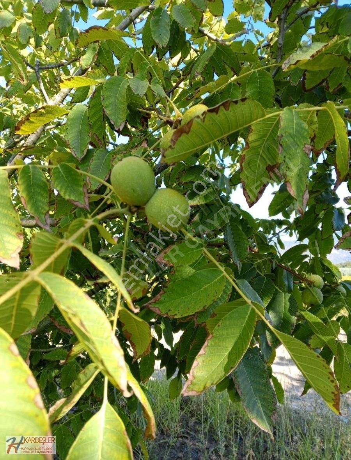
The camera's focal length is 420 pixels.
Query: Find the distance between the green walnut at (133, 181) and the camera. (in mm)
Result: 425 mm
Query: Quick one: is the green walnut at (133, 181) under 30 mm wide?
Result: no
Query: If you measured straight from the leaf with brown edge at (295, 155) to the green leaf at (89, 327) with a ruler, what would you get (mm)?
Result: 262 mm
